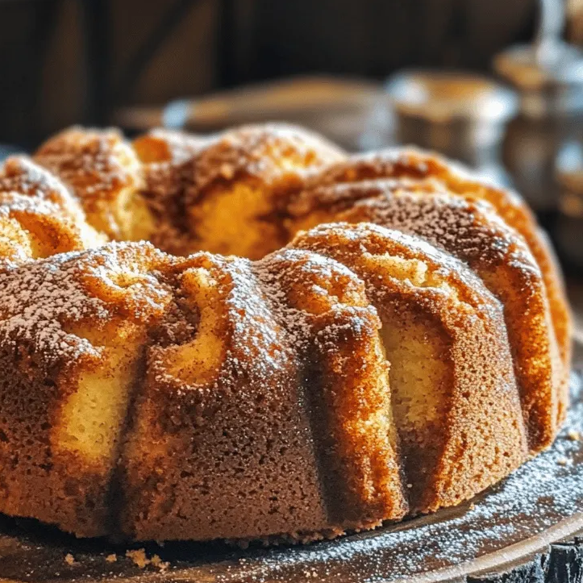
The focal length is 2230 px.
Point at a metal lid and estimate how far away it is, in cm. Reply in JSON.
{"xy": [451, 97], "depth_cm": 134.4}
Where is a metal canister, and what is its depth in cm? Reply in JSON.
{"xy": [454, 115], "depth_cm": 131.9}
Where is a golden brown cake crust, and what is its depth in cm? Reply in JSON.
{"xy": [214, 338], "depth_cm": 86.0}
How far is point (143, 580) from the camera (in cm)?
84.5
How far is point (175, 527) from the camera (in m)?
0.86
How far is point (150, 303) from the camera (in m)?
0.87
